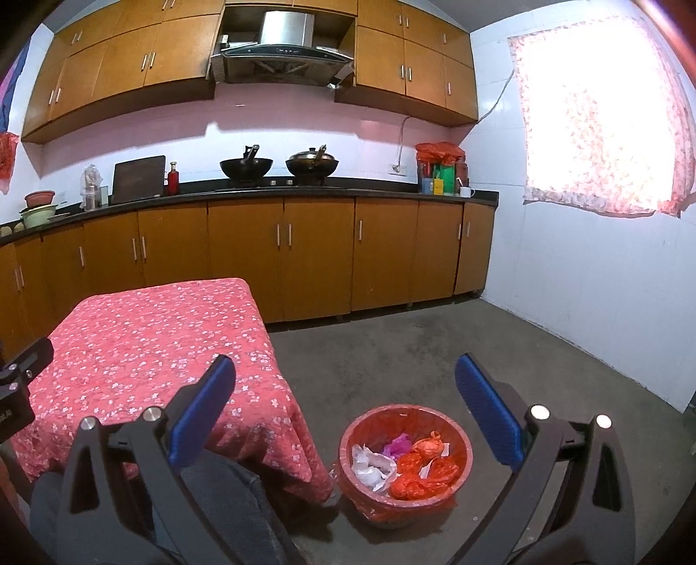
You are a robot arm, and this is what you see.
Input: What is the distance between the camera and point (403, 107)?
Output: approx. 1.73 meters
Input: Please determine how far apart point (361, 419) and point (499, 180) are.
Output: approx. 1.97 meters
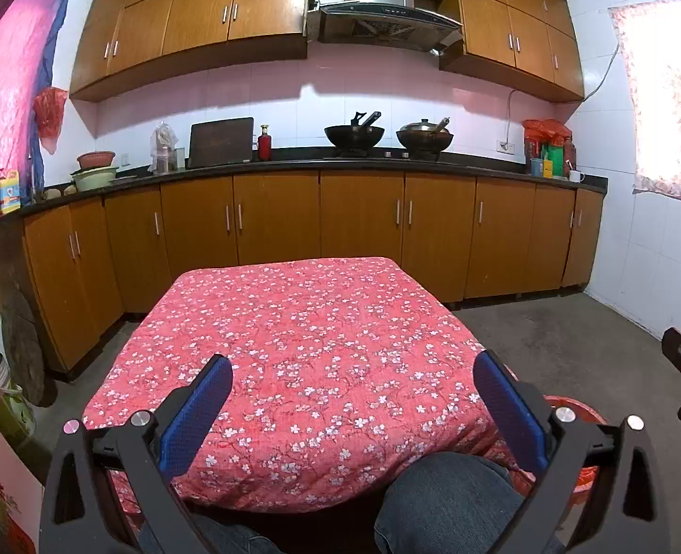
Input: What is the distance between the camera and point (271, 220)?
Output: approx. 1.26 meters
Input: Please determine how far apart point (520, 236) and point (271, 220) are.
Output: approx. 1.33 meters
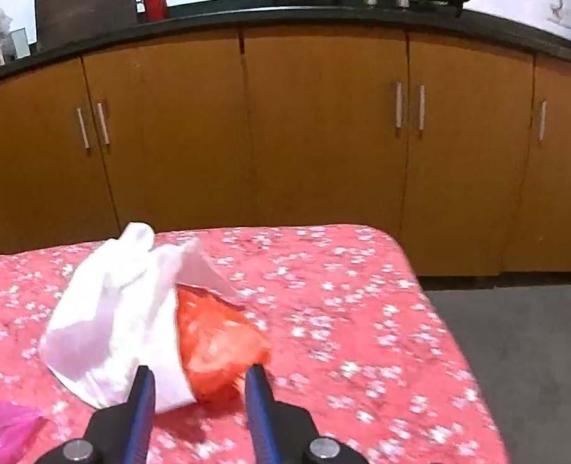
Input: What is the distance between the camera and point (400, 165)?
Output: approx. 0.94 meters
Input: Please determine how far apart point (177, 252) and point (400, 165) are.
Output: approx. 0.84 meters
